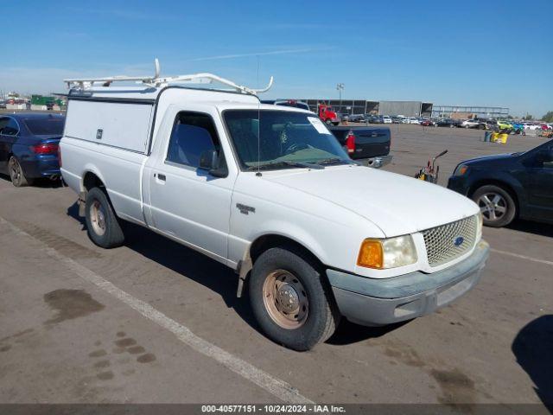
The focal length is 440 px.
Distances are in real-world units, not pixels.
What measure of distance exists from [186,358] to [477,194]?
6.11 m

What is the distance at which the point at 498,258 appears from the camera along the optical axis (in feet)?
19.4

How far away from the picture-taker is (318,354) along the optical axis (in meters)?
3.50

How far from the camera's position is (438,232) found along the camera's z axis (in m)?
3.28

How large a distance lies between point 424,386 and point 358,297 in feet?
2.74

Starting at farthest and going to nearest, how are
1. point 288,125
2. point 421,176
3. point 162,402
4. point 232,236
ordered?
point 421,176
point 288,125
point 232,236
point 162,402

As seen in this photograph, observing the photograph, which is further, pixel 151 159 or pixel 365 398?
pixel 151 159

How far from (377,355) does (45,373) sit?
8.21 feet

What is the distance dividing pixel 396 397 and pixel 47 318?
3.08 meters

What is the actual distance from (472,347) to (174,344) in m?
2.47

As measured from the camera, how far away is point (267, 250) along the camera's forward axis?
3.60m

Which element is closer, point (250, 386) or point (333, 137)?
point (250, 386)

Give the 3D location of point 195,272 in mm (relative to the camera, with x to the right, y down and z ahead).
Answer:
(-953, 770, 5184)

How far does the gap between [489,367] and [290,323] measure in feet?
5.14

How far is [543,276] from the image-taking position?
210 inches

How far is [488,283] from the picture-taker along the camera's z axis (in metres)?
5.03

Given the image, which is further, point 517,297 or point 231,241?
point 517,297

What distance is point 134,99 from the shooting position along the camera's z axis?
507 centimetres

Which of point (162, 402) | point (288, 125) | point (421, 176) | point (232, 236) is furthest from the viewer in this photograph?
point (421, 176)

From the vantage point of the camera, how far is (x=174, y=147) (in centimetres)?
451

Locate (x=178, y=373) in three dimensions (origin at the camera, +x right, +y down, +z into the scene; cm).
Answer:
(-72, 121, 321)

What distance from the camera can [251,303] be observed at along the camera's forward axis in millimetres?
3814

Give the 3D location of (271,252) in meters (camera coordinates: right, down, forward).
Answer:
(-0.04, 0.36, 3.51)
